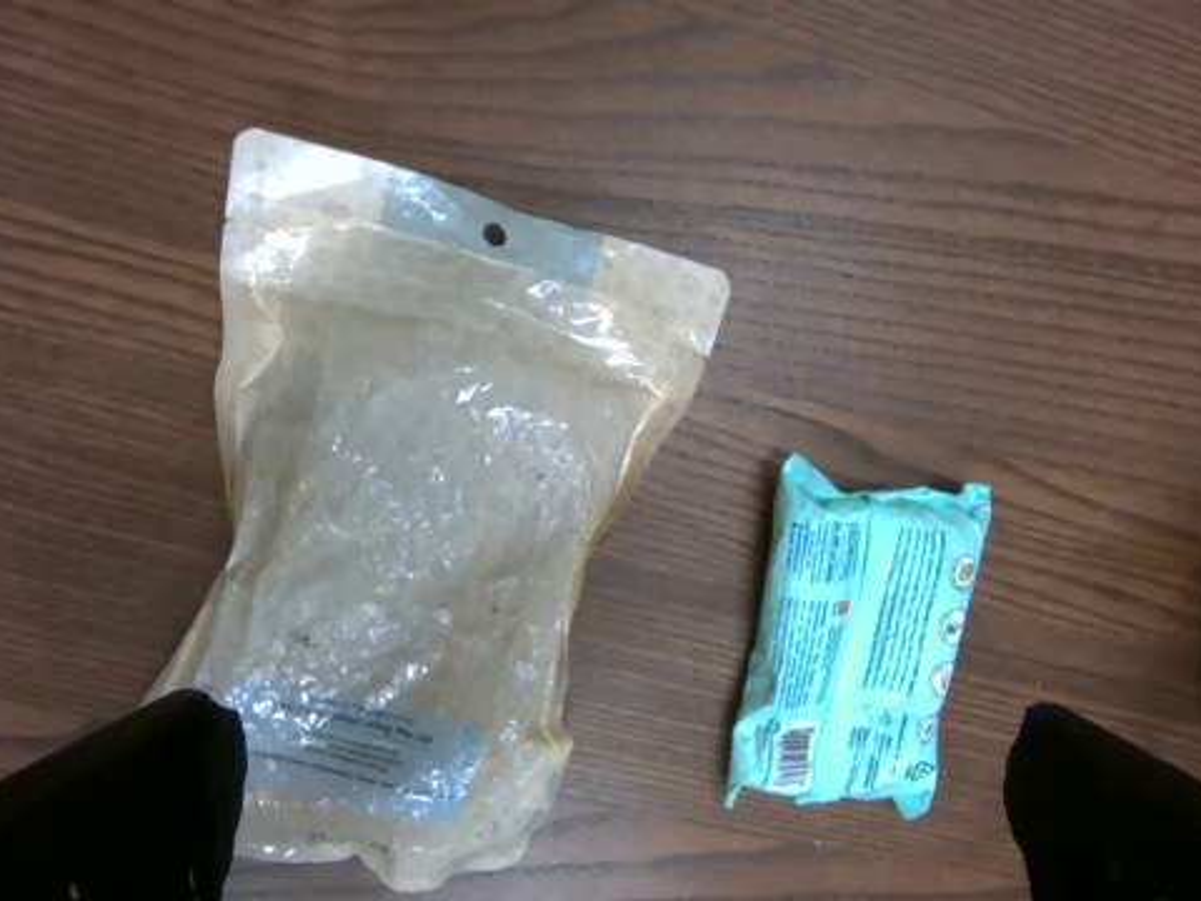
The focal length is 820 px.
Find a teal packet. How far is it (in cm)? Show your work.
Position in the image: (876, 549)
Edges: (830, 800), (886, 492)
Apparent size = sqrt((886 - 830)**2 + (800 - 492)**2) = 313 px
Physical size ~ 11.5 cm
Depth = focal length * physical size / apparent size = 820 * 11.5 / 313 = 30.1 cm
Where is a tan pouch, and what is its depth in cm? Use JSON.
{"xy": [471, 341], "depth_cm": 25.0}
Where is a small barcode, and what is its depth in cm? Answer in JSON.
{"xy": [794, 754], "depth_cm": 28.8}
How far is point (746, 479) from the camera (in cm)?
29.6
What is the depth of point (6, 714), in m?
0.27
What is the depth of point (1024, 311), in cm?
30.5
